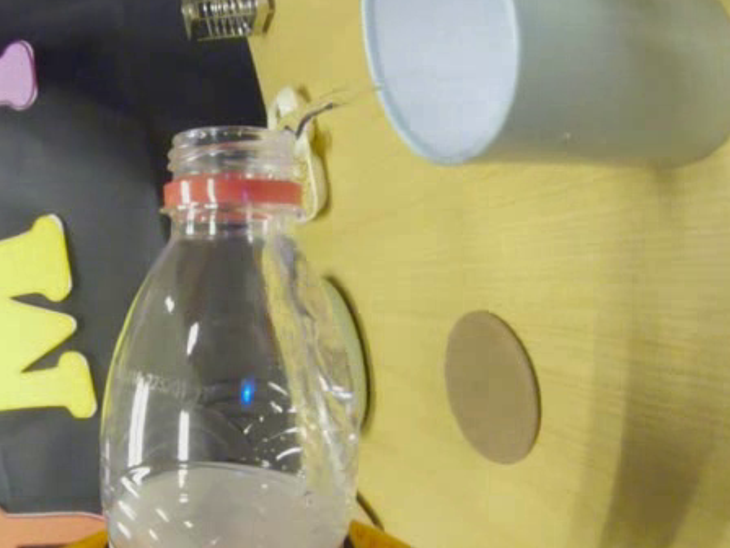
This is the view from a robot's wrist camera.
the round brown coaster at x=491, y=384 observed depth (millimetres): 294
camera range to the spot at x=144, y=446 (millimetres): 92
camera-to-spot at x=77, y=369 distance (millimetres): 707
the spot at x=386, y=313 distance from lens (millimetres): 431
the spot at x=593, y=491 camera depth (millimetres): 213
